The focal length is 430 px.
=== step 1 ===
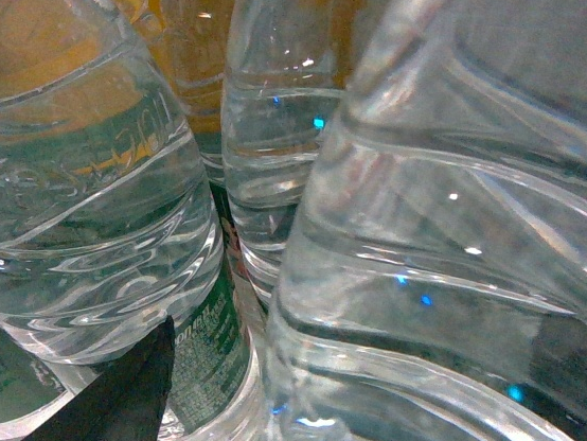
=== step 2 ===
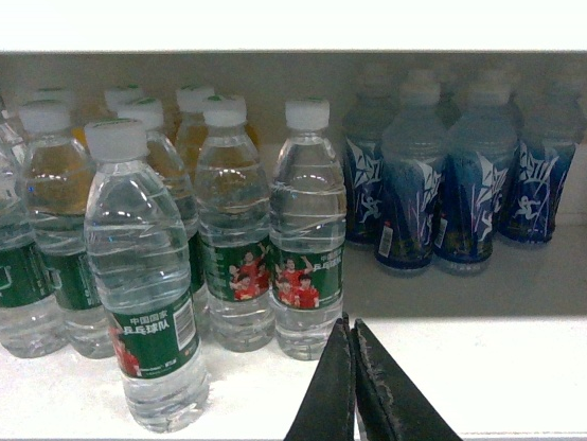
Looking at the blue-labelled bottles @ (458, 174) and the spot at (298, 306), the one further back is the blue-labelled bottles @ (458, 174).
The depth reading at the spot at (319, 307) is 349 millimeters.
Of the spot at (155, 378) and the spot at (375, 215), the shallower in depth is the spot at (155, 378).
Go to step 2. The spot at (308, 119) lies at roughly 306 millimeters from the camera.
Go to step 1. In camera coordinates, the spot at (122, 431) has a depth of 76 millimeters.
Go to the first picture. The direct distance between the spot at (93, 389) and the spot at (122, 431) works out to 9 millimeters.
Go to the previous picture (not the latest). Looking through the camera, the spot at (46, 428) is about 68 millimeters away.
